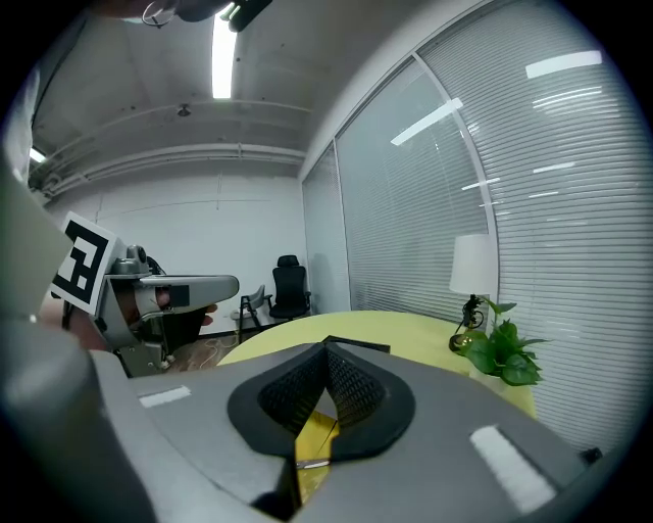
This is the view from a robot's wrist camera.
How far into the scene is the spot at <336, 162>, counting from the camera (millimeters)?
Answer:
1421 millimeters
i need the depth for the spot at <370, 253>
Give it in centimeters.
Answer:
113.2 centimeters
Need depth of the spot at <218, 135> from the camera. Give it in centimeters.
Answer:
177.4 centimeters
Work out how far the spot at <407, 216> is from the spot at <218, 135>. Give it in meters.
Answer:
3.024 meters
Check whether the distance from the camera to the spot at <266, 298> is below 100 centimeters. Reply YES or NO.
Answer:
NO
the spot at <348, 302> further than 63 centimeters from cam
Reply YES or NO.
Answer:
YES
